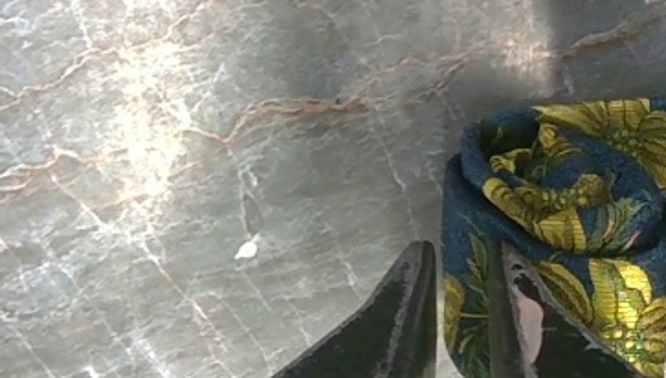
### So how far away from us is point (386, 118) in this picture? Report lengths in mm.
It's 173 millimetres away.

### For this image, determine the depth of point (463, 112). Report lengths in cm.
17.3 centimetres.

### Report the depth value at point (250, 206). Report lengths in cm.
17.9 centimetres, roughly.

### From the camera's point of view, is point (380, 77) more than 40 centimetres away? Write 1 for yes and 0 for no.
0

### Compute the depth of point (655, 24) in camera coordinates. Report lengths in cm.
The depth is 16.8 centimetres.

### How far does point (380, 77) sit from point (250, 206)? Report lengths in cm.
The distance is about 4.0 centimetres.

